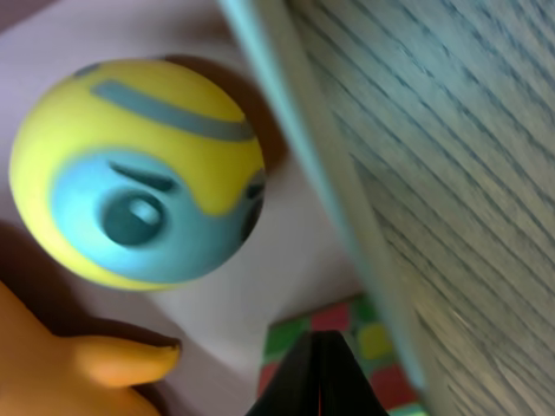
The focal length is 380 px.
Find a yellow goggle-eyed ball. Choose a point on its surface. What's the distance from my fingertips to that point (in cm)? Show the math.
Where the fingertips would meet: at (312, 352), depth: about 9.5 cm
Yellow goggle-eyed ball: at (136, 166), depth: about 8.7 cm
Forward = object depth - fingertip depth = 8.7 - 9.5 = -0.8 cm
Right of the fingertips: about -4.0 cm
Down from the fingertips: about -4.5 cm
Straight-line distance = sqrt(forward^2 + right^2 + down^2) = sqrt((-0.8)^2 + (-4.0)^2 + (-4.5)^2) = 6.1 cm
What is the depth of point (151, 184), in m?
0.09
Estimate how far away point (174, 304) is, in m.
0.15
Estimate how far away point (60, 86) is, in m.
0.09
